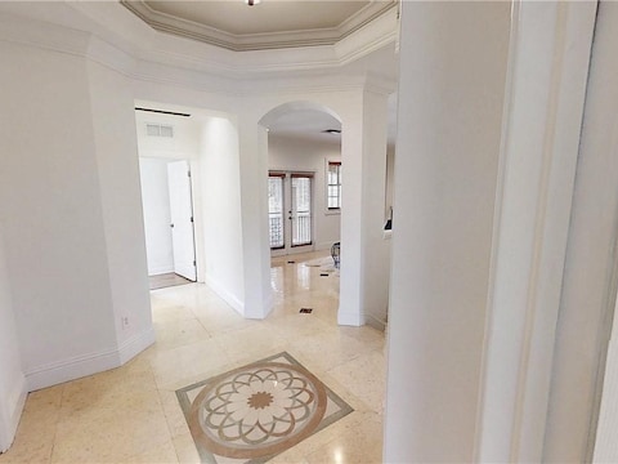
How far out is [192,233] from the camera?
16.7 feet

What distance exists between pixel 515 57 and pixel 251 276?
136 inches

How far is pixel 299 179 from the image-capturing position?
742 cm

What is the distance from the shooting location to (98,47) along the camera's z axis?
2.41 metres

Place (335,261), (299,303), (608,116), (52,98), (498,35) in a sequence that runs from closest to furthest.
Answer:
1. (608,116)
2. (498,35)
3. (52,98)
4. (299,303)
5. (335,261)

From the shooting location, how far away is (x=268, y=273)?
380cm

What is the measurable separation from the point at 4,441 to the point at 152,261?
3.87m

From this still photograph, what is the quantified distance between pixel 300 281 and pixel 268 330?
191 centimetres

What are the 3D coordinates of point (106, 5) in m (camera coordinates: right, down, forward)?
(-1.32, -1.47, 2.21)

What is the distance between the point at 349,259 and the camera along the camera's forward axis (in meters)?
3.42

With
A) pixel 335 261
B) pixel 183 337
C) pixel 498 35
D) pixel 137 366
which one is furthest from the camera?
pixel 335 261

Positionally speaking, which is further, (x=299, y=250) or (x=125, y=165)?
(x=299, y=250)

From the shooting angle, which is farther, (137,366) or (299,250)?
(299,250)

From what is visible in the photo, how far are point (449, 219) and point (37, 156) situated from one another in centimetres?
273

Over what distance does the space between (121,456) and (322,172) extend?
6496 mm

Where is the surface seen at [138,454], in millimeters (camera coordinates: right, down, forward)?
(-953, 1246, 1890)

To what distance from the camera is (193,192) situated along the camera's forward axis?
488 centimetres

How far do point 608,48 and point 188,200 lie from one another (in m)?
5.10

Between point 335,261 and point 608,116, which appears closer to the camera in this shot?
point 608,116

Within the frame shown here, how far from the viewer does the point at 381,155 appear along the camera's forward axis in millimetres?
3386

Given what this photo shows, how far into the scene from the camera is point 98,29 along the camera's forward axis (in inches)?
89.3

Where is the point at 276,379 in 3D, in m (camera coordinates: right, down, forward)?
(-0.25, 1.14, 2.56)

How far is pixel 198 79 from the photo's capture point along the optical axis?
315 centimetres
